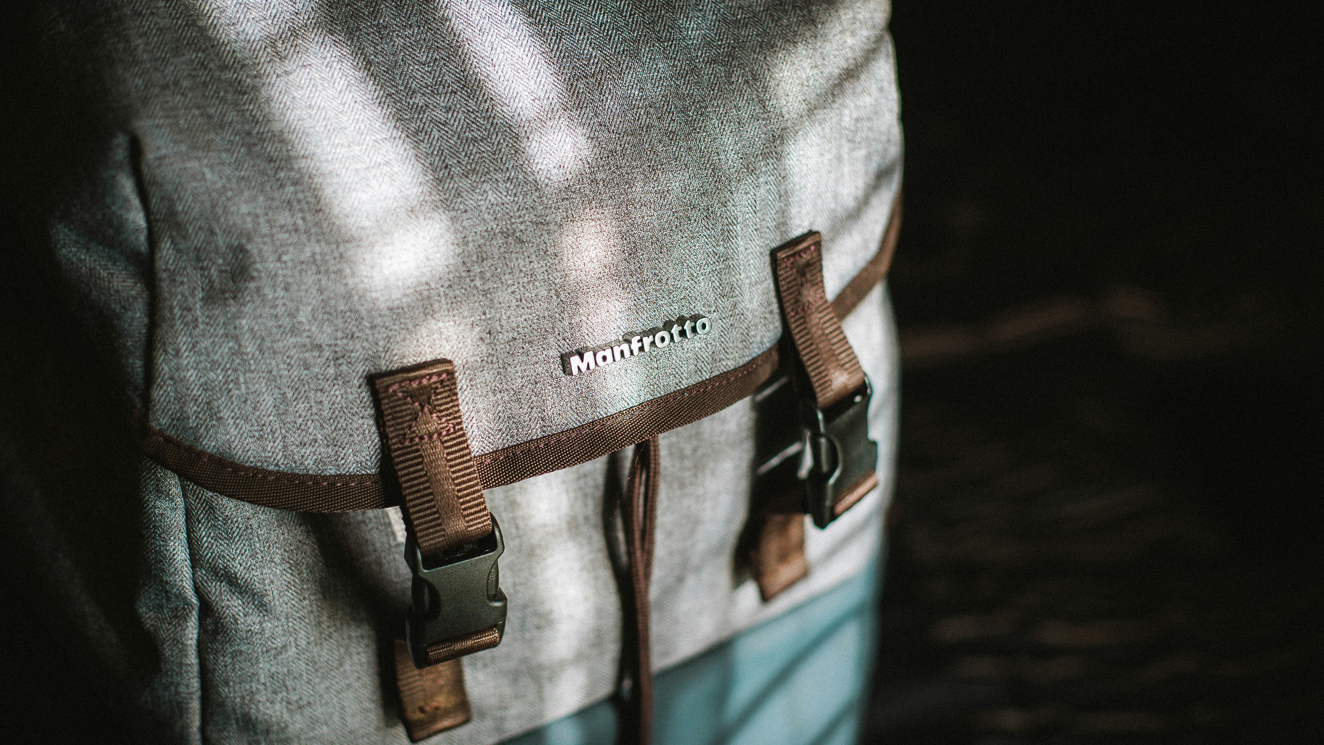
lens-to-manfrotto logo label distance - 0.34 m
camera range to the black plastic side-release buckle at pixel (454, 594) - 0.32 m
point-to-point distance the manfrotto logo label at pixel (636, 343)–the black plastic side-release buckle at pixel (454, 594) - 0.11 m
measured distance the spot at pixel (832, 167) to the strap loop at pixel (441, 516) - 0.20 m
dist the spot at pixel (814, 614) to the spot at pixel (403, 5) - 0.35 m
